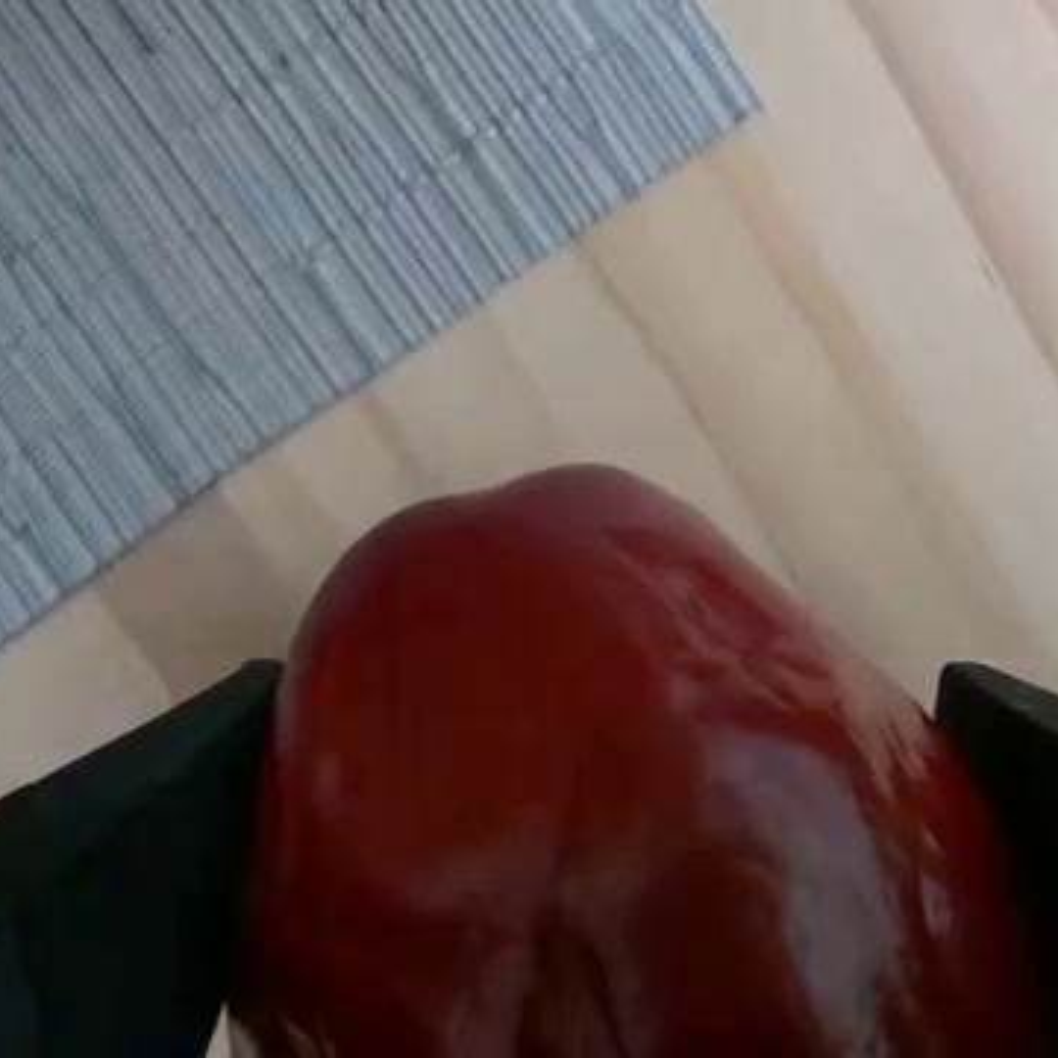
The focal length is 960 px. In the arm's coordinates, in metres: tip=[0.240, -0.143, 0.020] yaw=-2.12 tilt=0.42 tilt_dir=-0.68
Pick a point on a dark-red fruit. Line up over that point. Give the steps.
Dark-red fruit: pixel (618, 768)
Where the gripper would land: (631, 695)
Error right in the image: about -0.007 m
Error up in the image: about -0.002 m
Image right, in the arm's axes = (cos(yaw), sin(yaw)) = (cos(-2.12), sin(-2.12)) = (-0.522, -0.853)
Image up, in the arm's axes = (-sin(yaw), cos(yaw)) = (0.853, -0.522)
Move = error right * image right + error up * image up = -0.007 * (-0.522, -0.853) + (-0.002) * (0.853, -0.522) = (0.002, 0.007) m
Target = tip + move = (0.240, -0.143) + (0.002, 0.007) = (0.242, -0.136) m
Length of the move = sqrt(0.002^2 + 0.007^2) = 0.007 m
Lined up before the move (within 0.02 m)? 0.007 < 0.02, so yes
